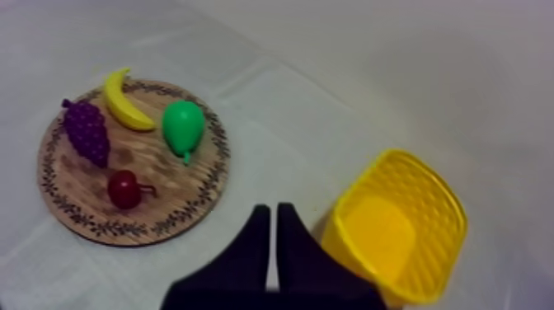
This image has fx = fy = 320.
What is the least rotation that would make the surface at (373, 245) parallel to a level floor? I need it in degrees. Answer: 2
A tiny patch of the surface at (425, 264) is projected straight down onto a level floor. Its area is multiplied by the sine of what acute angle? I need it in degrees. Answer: 16
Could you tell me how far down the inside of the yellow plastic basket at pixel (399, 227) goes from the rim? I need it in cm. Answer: 10.5
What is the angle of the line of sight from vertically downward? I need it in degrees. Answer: 40
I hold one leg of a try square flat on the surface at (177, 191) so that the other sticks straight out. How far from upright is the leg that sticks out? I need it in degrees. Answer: 10
